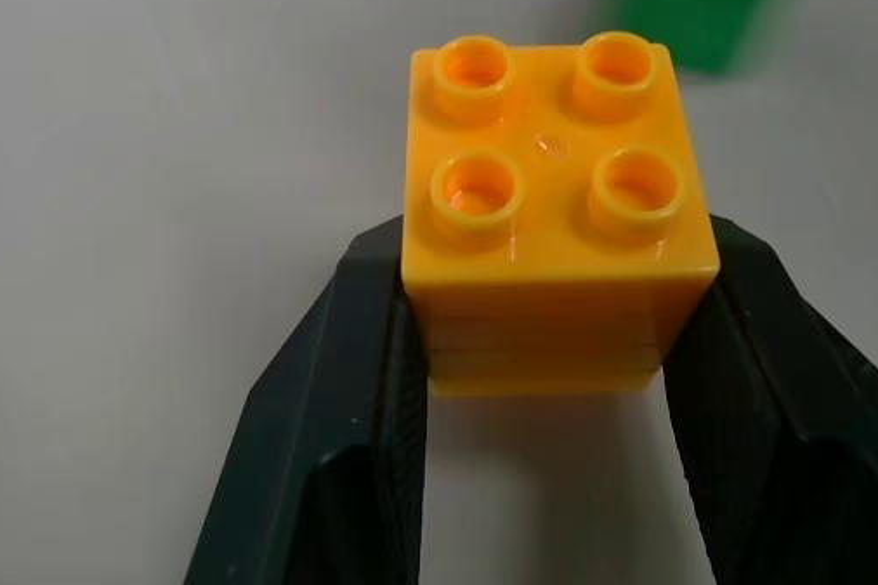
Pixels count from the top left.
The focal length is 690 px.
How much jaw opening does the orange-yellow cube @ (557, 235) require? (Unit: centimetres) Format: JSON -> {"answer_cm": 3.3}
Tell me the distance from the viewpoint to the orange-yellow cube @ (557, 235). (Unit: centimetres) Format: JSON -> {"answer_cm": 7.4}
